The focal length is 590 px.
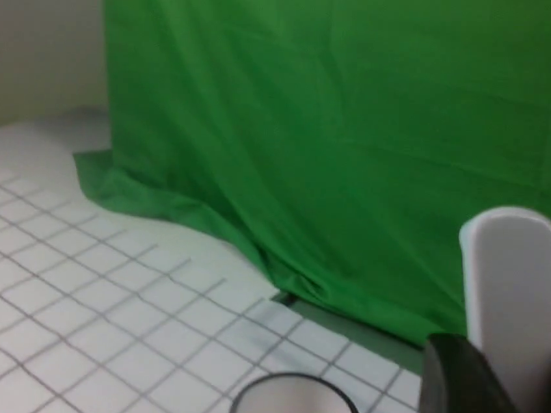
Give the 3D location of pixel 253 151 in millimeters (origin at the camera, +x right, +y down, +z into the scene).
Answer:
(-22, -56, 598)

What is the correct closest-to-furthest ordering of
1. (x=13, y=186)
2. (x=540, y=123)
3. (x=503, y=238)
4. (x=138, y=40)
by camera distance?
(x=503, y=238)
(x=540, y=123)
(x=138, y=40)
(x=13, y=186)

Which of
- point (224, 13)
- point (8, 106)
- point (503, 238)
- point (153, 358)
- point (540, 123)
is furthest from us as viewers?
point (8, 106)

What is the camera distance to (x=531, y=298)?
111 millimetres

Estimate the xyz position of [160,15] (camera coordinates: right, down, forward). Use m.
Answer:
(-0.121, -0.200, 0.630)

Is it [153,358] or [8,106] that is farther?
[8,106]

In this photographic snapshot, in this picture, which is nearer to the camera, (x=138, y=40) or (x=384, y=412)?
(x=384, y=412)

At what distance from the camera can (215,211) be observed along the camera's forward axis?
25.56 inches

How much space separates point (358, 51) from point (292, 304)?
0.762 ft

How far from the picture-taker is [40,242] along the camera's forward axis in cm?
62.0

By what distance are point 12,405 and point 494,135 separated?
1.331 feet

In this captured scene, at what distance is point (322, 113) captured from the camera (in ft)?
1.741

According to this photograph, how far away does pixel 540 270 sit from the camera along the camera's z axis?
111mm

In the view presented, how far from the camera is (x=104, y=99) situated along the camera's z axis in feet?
3.113

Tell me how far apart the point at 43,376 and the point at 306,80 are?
1.082ft

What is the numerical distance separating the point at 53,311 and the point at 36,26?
63.7 cm

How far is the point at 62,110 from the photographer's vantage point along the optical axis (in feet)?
3.374

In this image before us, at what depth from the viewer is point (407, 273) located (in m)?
0.512

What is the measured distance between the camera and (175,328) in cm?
51.2

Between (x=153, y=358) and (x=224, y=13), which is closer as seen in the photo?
(x=153, y=358)

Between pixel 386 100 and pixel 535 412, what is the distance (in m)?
0.401

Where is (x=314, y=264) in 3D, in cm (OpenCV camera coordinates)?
(3.8, 5.6, 56.9)

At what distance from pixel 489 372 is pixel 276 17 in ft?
1.607
